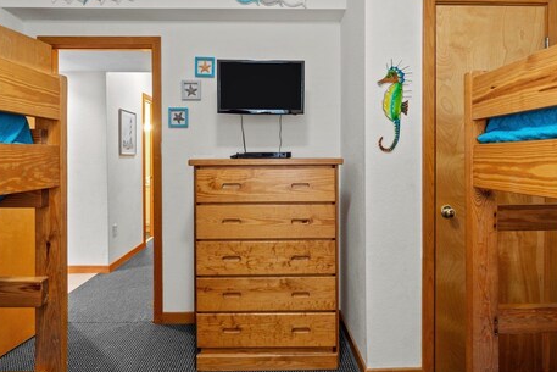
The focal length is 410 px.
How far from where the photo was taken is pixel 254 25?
2.76 meters

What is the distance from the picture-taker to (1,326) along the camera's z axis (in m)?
2.43

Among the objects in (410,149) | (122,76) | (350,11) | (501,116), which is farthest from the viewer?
(122,76)

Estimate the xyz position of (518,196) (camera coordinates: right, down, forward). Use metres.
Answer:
(1.23, 0.05, 2.10)

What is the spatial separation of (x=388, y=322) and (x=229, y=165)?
1145mm

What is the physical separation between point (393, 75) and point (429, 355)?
4.67 feet

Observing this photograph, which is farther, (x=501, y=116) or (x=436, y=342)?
(x=436, y=342)

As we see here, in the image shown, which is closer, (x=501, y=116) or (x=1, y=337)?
(x=501, y=116)

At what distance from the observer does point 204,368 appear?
221cm

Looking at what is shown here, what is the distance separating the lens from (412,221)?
6.84ft

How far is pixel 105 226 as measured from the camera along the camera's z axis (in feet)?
13.7

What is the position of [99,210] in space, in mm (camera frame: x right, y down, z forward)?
(-1847, 248, 4198)

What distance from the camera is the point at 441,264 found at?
210 cm

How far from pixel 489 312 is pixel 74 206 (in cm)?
404

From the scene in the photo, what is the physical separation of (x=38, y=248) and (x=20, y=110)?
0.46 m

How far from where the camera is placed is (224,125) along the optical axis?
279 cm

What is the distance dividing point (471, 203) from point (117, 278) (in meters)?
3.54

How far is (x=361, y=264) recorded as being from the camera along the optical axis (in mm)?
2199

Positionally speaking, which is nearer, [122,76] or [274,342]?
[274,342]

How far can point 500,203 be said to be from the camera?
2111 millimetres

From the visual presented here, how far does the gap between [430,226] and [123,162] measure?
3664 millimetres

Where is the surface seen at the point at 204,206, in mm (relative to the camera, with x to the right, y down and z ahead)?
(-393, 108, 2157)

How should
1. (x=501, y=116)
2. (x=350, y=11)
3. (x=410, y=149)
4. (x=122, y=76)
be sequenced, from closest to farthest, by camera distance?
(x=501, y=116), (x=410, y=149), (x=350, y=11), (x=122, y=76)
